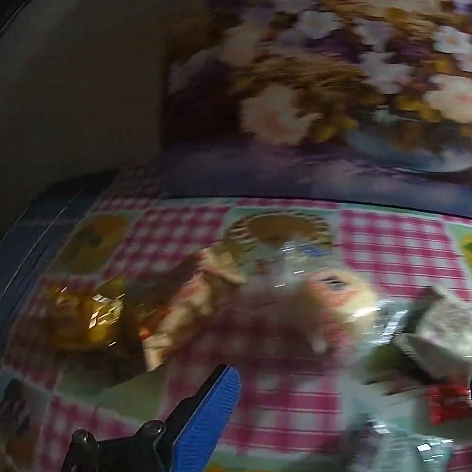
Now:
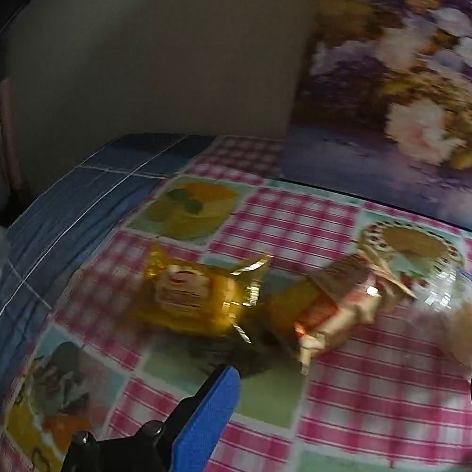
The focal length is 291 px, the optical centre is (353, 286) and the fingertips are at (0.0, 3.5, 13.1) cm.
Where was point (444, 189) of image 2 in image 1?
[311, 166]
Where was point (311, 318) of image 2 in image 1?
[153, 320]
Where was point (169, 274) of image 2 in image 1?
[56, 305]
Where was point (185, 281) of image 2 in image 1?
[66, 308]
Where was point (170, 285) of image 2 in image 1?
[59, 314]
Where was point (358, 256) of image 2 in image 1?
[193, 255]
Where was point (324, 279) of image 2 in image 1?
[167, 283]
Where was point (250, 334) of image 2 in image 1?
[119, 342]
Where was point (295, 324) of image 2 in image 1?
[140, 328]
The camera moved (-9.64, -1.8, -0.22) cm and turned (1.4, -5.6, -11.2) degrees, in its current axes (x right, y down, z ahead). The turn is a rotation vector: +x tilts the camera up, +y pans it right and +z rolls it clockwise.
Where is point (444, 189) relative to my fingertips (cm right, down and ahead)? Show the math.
Match in image 1: (311, 166)
Lens distortion: too large to triangulate
Estimated depth ≈ 31.0 cm
Right of the camera ≈ 10.4 cm
Down from the camera ≈ -11.1 cm
From the fingertips = (right, down, depth) - fingertips = (10.4, -11.1, 31.0) - (0.0, 3.5, 13.1) = (10.4, -14.6, 17.9) cm
Between the fingers? no
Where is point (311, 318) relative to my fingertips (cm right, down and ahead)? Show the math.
Match in image 1: (153, 320)
Lens distortion: too large to triangulate
Estimated depth ≈ 17.5 cm
Right of the camera = (x - centre x) · depth / focal length = (311 - 353) · 17.5 / 291 = -2.5 cm
Down from the camera = (y - centre y) · depth / focal length = (318 - 286) · 17.5 / 291 = 1.9 cm
From the fingertips = (right, down, depth) - fingertips = (-2.5, 1.9, 17.5) - (0.0, 3.5, 13.1) = (-2.5, -1.6, 4.4) cm
Between the fingers? no
